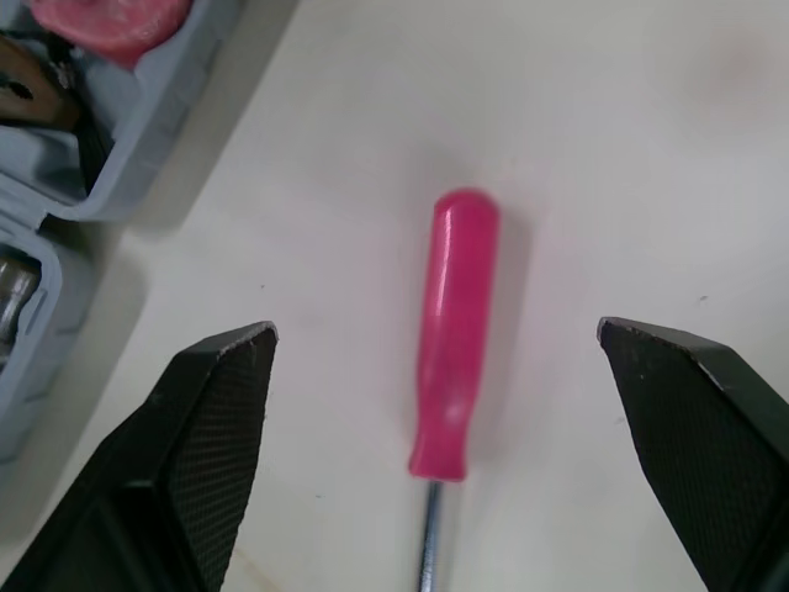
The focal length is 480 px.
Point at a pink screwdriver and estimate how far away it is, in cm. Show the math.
Position in the image: (455, 334)
Opposite edges: (416, 386), (477, 394)
Size in pixels = sqrt((477 - 416)^2 + (394 - 386)^2) = 62 px
Physical size ≈ 1.9 cm
Depth = focal length * physical size / size in pixels = 480 * 1.9 / 62 = 14.7 cm
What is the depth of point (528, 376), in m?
0.147
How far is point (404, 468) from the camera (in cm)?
15.2
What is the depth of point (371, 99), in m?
0.156
